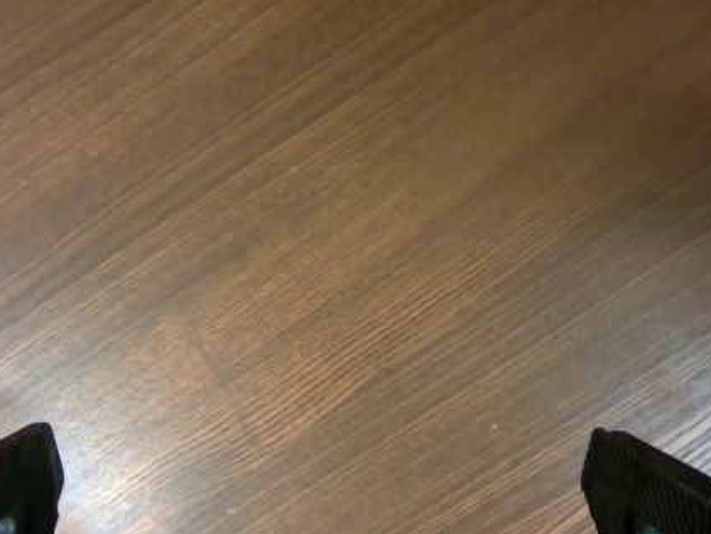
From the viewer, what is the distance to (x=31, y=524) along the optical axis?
3.31 inches

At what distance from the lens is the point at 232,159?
1.049ft

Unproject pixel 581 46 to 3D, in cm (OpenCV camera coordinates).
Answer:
(13.1, -12.8, 31.7)

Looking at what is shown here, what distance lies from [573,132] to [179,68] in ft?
0.771

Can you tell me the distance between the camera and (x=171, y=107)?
323 millimetres

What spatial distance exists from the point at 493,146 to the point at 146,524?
29.2cm

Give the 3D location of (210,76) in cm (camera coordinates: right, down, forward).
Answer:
(-8.8, -11.5, 32.4)

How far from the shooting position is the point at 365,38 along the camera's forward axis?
322mm

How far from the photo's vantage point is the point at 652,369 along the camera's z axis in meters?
0.304

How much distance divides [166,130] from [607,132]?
0.257 metres

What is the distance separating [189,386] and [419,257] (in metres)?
0.150

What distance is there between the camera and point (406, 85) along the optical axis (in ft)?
1.046

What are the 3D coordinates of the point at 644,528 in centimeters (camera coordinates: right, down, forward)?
(4.3, 3.9, 8.3)

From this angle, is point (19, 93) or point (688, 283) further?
point (19, 93)

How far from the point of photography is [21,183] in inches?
12.72

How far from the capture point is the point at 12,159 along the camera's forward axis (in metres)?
0.324

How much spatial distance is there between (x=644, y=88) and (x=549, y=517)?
24.5cm

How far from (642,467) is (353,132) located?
0.264m

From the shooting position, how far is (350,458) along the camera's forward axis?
0.306 meters
